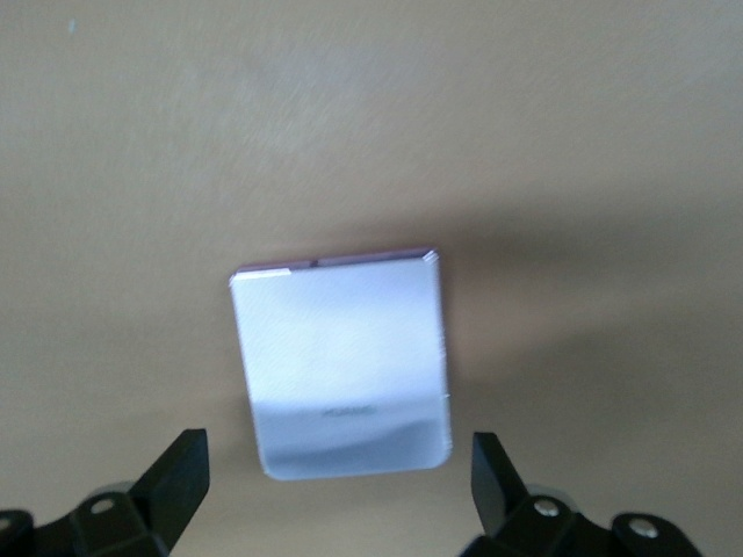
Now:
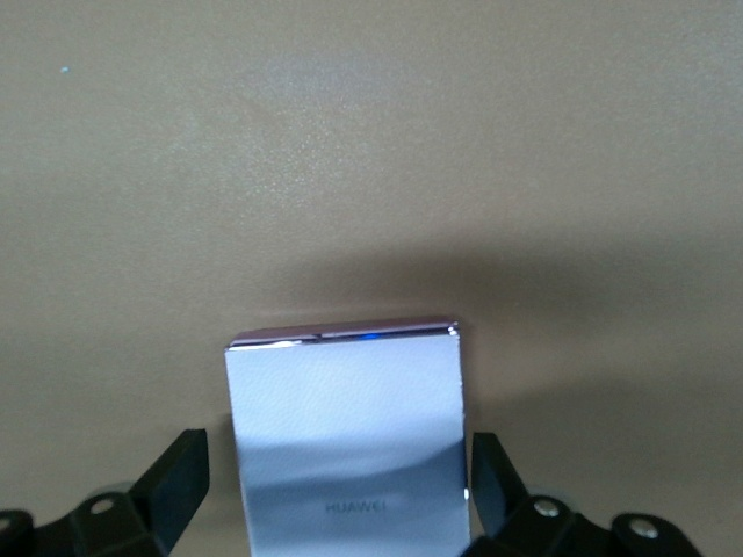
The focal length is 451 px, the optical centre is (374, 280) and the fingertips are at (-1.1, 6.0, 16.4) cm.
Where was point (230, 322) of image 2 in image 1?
[234, 256]
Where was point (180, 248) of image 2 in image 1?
[186, 191]
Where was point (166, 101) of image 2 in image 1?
[167, 54]
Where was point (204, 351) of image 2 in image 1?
[212, 291]
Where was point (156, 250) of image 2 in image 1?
[164, 192]
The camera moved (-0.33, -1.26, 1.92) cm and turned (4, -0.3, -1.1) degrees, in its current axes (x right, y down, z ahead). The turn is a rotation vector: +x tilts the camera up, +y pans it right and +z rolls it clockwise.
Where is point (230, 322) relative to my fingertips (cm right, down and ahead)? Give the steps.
In image 1: (234, 256)
Lens distortion: small
Without the rotation = (234, 256) rotated by (-4, 0.3, 1.1) degrees = (237, 285)
Disparity in y = 285 - 322 = -37 px
Pixels from centre = 285 - 280 = 5 px
Depth = (focal length * move down - pixels from centre * move ahead) / disparity = (451 * (-1.26) - 5 * 1.92) / (-37) = (-568.26 - 9.6) / (-37) = -577.86 / (-37) = 15.6 cm
Right of the camera = (x - centre x) * depth / focal length = (230 - 374) * 15.6 / 451 = -5.0 cm
Down from the camera = (y - centre y) * depth / focal length = (322 - 280) * 15.6 / 451 = 1.5 cm
From the fingertips = (right, down, depth) - fingertips = (-5.0, 1.5, 15.6) - (-1.1, 6.0, 16.4) = (-3.9, -4.5, -0.8) cm
Is that point where the fingertips would close? no
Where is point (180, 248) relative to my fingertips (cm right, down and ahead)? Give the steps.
In image 1: (186, 191)
Lens distortion: small
Without the rotation = (186, 191) rotated by (-4, 0.3, 1.1) degrees = (192, 220)
Disparity in y = 220 - 248 = -28 px
Pixels from centre = 220 - 280 = -60 px
Depth = (focal length * move down - pixels from centre * move ahead) / disparity = (451 * (-1.26) - (-60) * 1.92) / (-28) = (-568.26 - (-115.2)) / (-28) = -453.06 / (-28) = 16.2 cm
Right of the camera = (x - centre x) * depth / focal length = (180 - 374) * 16.2 / 451 = -7.0 cm
Down from the camera = (y - centre y) * depth / focal length = (248 - 280) * 16.2 / 451 = -1.1 cm
From the fingertips = (right, down, depth) - fingertips = (-7.0, -1.1, 16.2) - (-1.1, 6.0, 16.4) = (-5.9, -7.1, -0.2) cm
Is that point where the fingertips would close? no
